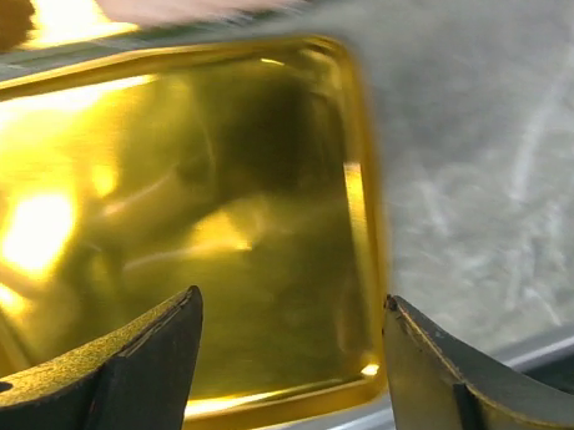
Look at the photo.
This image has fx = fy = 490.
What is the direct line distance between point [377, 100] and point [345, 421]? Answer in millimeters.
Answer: approx. 174 mm
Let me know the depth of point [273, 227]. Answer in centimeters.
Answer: approx. 21.0 cm
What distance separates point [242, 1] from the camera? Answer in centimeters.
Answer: approx. 15.2 cm
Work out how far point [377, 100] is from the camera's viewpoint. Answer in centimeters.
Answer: approx. 19.2 cm
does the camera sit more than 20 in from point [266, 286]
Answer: no
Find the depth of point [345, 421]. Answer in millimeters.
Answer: approx. 262 mm
